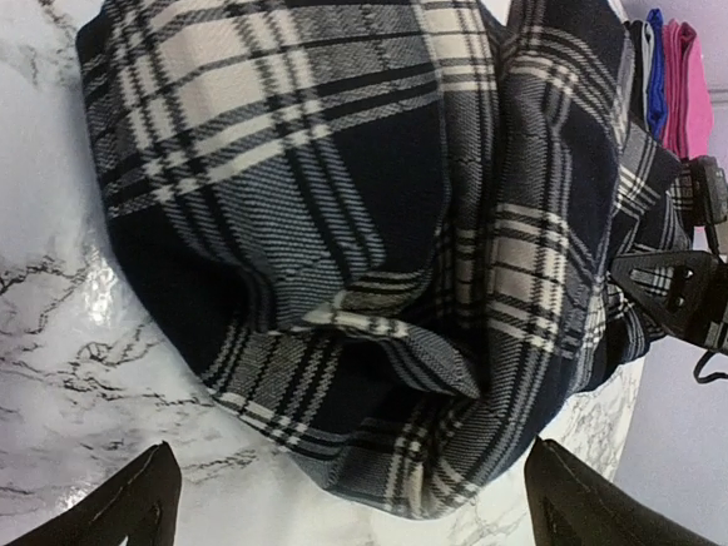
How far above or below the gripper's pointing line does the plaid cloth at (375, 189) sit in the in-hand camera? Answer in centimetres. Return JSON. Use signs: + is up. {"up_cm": 6.3}
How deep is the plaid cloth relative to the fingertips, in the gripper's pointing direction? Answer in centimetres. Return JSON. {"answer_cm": 2.3}
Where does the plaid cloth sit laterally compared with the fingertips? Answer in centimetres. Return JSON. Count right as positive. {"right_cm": 0.4}
